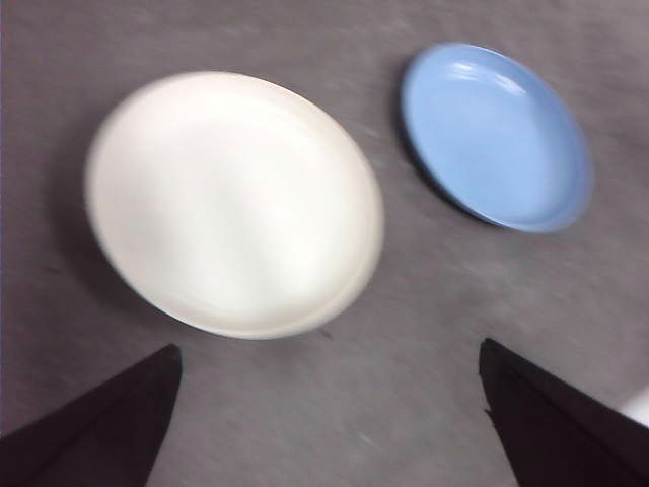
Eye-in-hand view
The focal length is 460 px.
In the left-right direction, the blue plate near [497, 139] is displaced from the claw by 166 millimeters to the right.
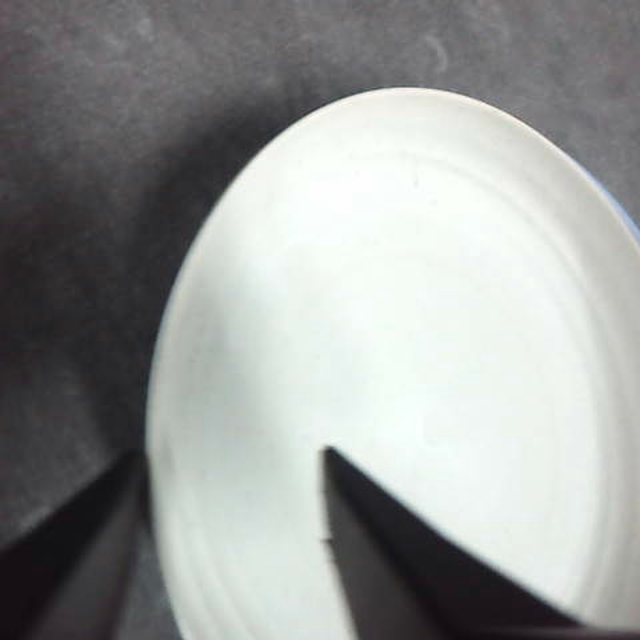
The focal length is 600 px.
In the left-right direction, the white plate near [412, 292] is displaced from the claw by 57 millimeters to the right.
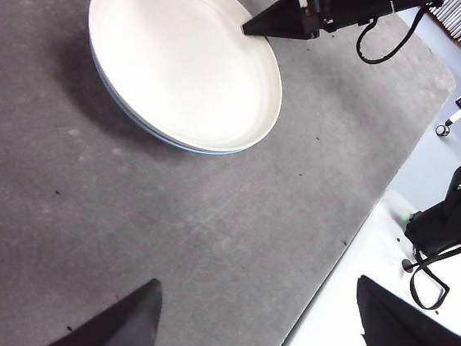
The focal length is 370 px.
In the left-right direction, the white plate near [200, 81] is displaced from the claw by 70 millimeters to the left.
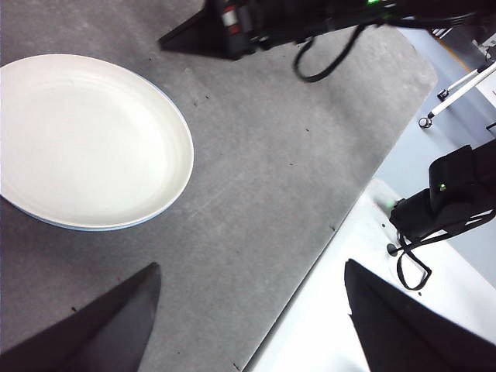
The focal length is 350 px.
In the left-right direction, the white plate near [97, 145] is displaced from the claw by 163 millimeters to the left.
